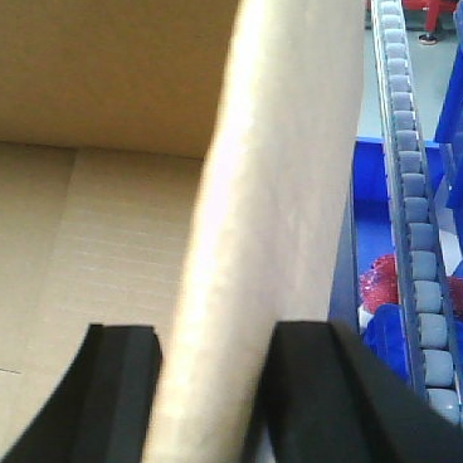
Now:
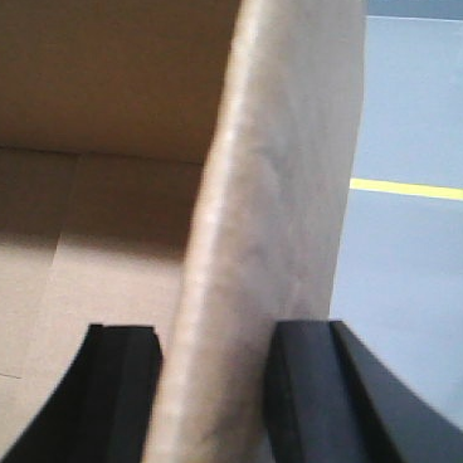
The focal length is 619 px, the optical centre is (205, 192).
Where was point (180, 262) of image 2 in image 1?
[180, 260]
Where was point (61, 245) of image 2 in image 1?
[59, 240]
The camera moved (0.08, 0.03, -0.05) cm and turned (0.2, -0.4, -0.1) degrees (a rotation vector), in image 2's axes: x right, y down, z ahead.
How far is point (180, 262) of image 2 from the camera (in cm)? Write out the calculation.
In image 1: (180, 260)
Lens distortion: small
Corrected for the turn = (180, 260) rotated by (-0.2, 0.4, 0.1) degrees = (184, 262)
Disparity in x = 184 - 180 = 4 px, too small to triangulate
Depth by eye ~ 35.5 cm
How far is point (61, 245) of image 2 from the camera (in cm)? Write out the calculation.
In image 1: (59, 240)
Lens distortion: small
Corrected for the turn = (59, 240) rotated by (-0.2, 0.4, 0.1) degrees = (63, 242)
Disparity in y = 242 - 245 = -3 px, too small to triangulate
Depth by eye ~ 35.6 cm
